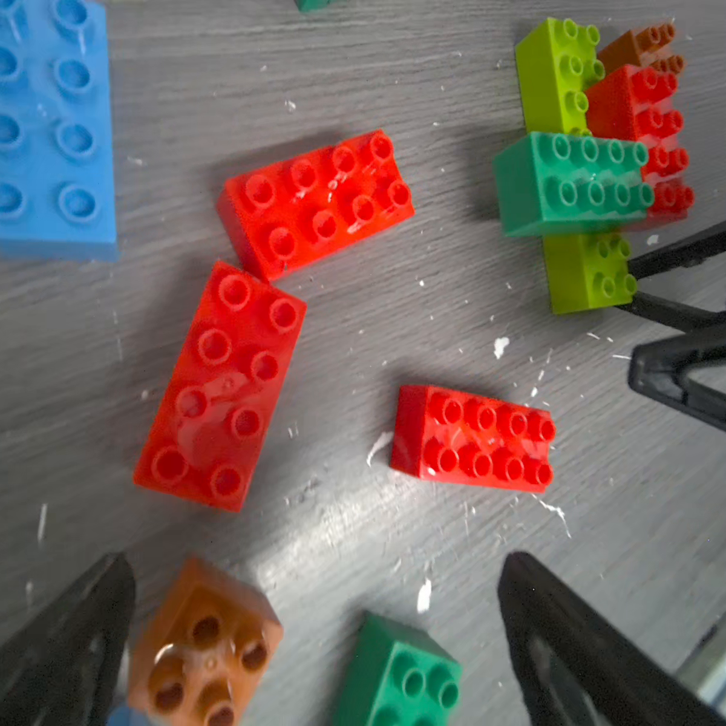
In the camera picture, the jaws need to travel toward the small square orange brick near (638,44) by going up.
To face the dark green oblong brick near (573,182) head-on, the hand should translate 10 cm right and 7 cm up.
Along the gripper's pointing direction, the small square orange brick near (638,44) lies ahead of the fingertips by 20 cm.
The red oblong brick near (647,127) lies to the gripper's right.
